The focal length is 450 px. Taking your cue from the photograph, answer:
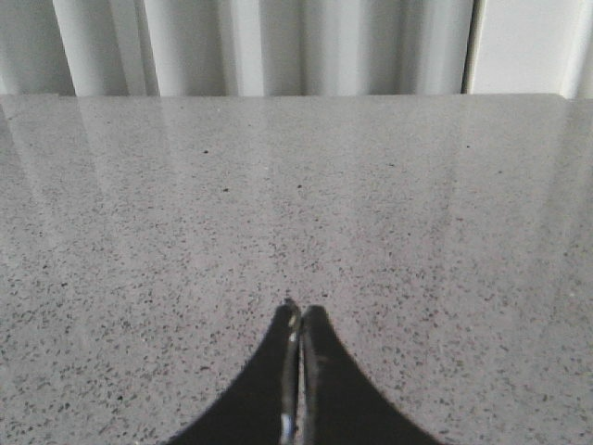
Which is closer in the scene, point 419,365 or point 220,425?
point 220,425

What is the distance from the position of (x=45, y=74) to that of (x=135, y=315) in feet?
1.821

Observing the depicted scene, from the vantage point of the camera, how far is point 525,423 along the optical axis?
177mm

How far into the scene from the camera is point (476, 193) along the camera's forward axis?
35.1cm

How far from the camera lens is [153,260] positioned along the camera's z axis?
0.279 m

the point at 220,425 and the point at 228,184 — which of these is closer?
the point at 220,425

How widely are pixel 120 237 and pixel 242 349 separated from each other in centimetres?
13.8

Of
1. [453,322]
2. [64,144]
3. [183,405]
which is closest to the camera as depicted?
[183,405]

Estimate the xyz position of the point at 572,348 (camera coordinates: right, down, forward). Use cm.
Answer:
(12.5, 6.2, 21.0)

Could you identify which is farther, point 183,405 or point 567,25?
point 567,25

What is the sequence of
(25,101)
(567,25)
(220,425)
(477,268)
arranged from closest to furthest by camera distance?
(220,425) → (477,268) → (567,25) → (25,101)

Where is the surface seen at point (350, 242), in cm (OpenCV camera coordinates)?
(3.3, 1.9, 29.2)

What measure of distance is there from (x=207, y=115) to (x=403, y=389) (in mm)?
433

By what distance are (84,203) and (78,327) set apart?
0.480ft

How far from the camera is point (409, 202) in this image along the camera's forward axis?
34.0 centimetres

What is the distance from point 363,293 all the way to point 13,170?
13.46 inches

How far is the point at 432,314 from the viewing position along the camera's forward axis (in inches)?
9.13

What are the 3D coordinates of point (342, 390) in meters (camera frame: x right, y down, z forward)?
(0.007, 0.030, 0.076)

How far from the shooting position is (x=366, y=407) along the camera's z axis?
71mm

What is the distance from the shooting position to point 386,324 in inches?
8.93

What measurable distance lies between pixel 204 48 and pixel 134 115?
0.144 meters

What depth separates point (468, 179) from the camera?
374mm

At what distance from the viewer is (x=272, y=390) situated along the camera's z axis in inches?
2.97
